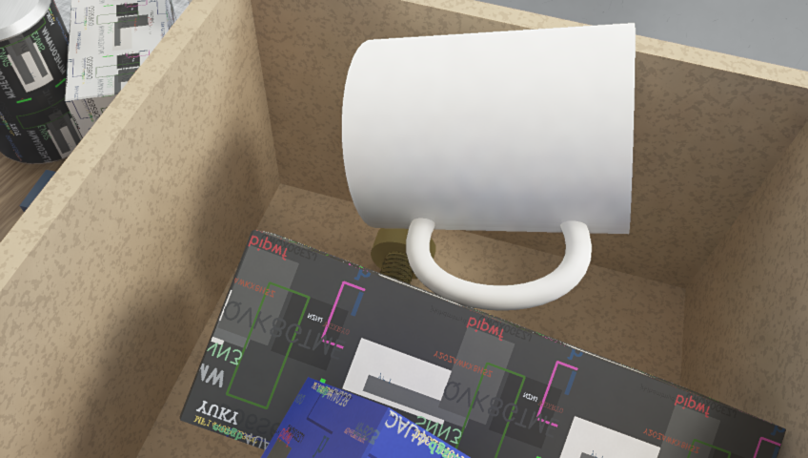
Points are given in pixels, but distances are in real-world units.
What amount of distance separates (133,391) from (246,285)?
0.451 ft

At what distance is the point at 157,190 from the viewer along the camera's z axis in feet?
1.015

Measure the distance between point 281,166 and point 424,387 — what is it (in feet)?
0.818

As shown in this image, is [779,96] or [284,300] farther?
[779,96]

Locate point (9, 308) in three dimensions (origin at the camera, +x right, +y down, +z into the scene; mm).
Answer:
(-134, 27, 232)

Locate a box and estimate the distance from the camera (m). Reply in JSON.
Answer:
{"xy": [438, 370], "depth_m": 0.246}

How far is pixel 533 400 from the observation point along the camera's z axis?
9.80 inches

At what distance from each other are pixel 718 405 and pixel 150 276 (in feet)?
0.824

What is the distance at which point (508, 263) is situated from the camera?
44.1 cm

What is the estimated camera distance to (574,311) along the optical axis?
1.386 feet

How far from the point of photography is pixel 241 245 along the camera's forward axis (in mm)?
430

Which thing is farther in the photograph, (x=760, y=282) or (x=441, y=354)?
(x=760, y=282)

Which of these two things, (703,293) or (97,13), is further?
(97,13)

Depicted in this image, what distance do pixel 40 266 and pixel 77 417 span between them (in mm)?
84

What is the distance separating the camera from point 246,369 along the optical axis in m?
0.240

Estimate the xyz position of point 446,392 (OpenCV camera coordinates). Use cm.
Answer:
(1.5, 5.9, 24.6)

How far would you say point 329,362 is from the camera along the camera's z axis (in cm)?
24.3

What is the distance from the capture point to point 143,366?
340mm
